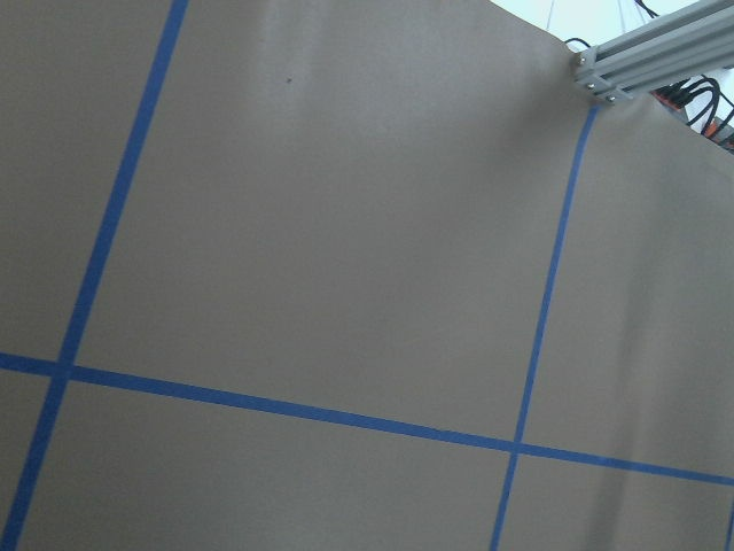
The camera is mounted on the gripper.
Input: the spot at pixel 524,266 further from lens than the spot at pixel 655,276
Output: no
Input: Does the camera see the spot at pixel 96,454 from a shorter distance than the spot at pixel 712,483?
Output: yes
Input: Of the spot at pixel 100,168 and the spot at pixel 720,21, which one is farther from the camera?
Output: the spot at pixel 720,21
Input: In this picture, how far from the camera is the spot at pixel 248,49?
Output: 39.9 centimeters
